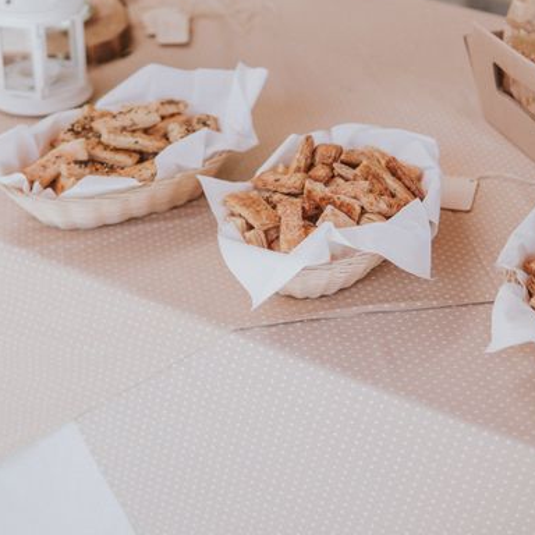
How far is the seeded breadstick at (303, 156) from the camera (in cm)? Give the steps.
Endpoints: (311, 135), (296, 173)
Actual span ≈ 4.9 cm
Apparent span = √((311 - 296)² + (173 - 135)²) = 41 px
Focal length ≈ 1030 px
Depth = focal length · actual span / apparent span = 1030 · 4.9 / 41 = 123.1 cm
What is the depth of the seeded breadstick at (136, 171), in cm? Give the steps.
Endpoints: (119, 175), (155, 162)
Actual span ≈ 4.8 cm
Apparent span = √((155 - 119)² + (175 - 162)²) = 38 px
Depth = focal length · actual span / apparent span = 1030 · 4.8 / 38 = 130.1 cm
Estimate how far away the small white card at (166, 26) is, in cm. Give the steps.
Endpoints: (142, 24), (191, 24)
Actual span ≈ 9.0 cm
Apparent span = 191 - 142 = 49 px
Depth = focal length · actual span / apparent span = 1030 · 9.0 / 49 = 189.2 cm
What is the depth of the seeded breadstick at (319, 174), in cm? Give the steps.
Endpoints: (307, 173), (334, 173)
Actual span ≈ 3.2 cm
Apparent span = 334 - 307 = 27 px
Depth = focal length · actual span / apparent span = 1030 · 3.2 / 27 = 122.1 cm
